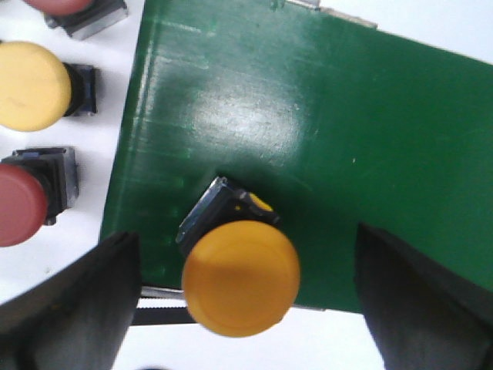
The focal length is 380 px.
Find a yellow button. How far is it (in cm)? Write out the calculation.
Location: (240, 281)
Opposite edges: (182, 278), (299, 278)
Span in the image = 299 - 182 = 117 px
Physical span ~ 4.3 cm
Depth = focal length * physical span / span in the image = 380 * 4.3 / 117 = 14.0 cm
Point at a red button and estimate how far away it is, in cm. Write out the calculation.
Location: (23, 196)
Opposite edges: (23, 169), (23, 240)
Span in the image = 240 - 169 = 71 px
Physical span ~ 3.3 cm
Depth = focal length * physical span / span in the image = 380 * 3.3 / 71 = 17.7 cm
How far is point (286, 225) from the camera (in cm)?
20.2
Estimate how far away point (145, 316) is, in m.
0.202
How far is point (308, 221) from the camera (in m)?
0.204
